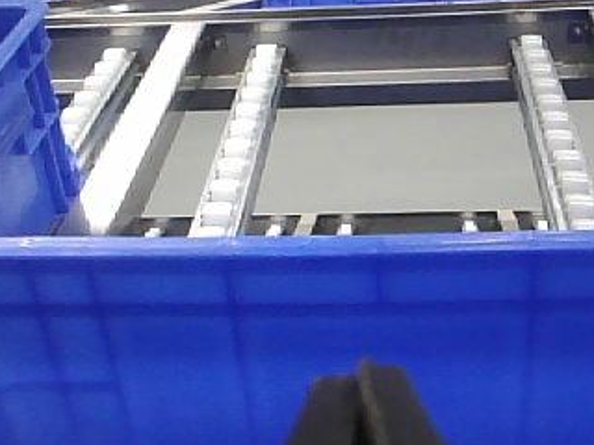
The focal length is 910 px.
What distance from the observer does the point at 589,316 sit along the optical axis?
1.371ft

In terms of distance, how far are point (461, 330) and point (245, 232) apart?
14.09 inches

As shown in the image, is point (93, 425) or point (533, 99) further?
point (533, 99)

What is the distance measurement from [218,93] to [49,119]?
1.291ft

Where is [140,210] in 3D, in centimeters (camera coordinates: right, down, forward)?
(-13.4, -1.1, 78.9)

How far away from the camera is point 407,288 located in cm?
41.7

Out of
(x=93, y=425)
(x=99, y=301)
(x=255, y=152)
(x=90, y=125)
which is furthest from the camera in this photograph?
(x=90, y=125)

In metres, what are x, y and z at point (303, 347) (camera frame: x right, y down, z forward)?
(0.003, 0.060, 0.442)

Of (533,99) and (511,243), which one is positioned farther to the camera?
(533,99)

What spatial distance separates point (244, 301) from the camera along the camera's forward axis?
0.429 meters

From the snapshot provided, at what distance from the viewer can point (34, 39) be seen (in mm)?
682

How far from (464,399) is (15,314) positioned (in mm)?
222

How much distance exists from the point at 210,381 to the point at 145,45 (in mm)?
687

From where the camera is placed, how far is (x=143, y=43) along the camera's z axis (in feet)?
3.514

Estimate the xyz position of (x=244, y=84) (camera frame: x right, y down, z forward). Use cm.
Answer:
(-5.7, -14.9, 98.2)

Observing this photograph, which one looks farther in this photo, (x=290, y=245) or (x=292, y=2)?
(x=292, y=2)

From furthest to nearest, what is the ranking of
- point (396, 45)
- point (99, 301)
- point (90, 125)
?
1. point (396, 45)
2. point (90, 125)
3. point (99, 301)

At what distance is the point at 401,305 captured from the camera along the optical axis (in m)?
0.423

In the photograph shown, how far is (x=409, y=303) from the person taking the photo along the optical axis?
0.421 m

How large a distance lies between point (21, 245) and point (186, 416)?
4.78 inches

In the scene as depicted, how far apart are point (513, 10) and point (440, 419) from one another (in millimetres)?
688

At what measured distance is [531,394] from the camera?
448 millimetres

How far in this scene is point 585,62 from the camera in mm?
1039
